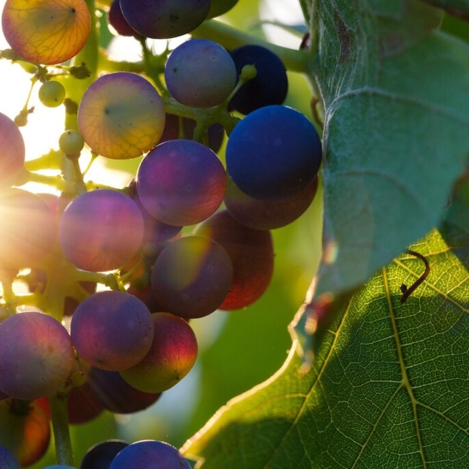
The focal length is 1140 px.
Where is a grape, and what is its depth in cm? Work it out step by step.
Location: (273, 153)
Edge pixels: (232, 178), (314, 128)
Size in pixels = sqrt((314 - 232)**2 + (178 - 128)**2) = 96 px
Physical size ~ 1.3 cm
Depth = focal length * physical size / size in pixels = 1140 * 1.3 / 96 = 15.4 cm
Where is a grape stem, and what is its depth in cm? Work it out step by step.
Location: (61, 429)
Edge pixels: (57, 393), (65, 465)
Size in pixels = sqrt((65 - 57)**2 + (465 - 393)**2) = 72 px
Physical size ~ 1.1 cm
Depth = focal length * physical size / size in pixels = 1140 * 1.1 / 72 = 17.4 cm
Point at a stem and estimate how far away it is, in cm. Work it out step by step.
Location: (245, 38)
Edge pixels: (194, 29), (308, 63)
Size in pixels = sqrt((308 - 194)**2 + (63 - 29)**2) = 119 px
Physical size ~ 2.1 cm
Depth = focal length * physical size / size in pixels = 1140 * 2.1 / 119 = 20.1 cm
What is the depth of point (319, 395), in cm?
18.3
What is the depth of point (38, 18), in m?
0.172
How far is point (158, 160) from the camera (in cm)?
16.5
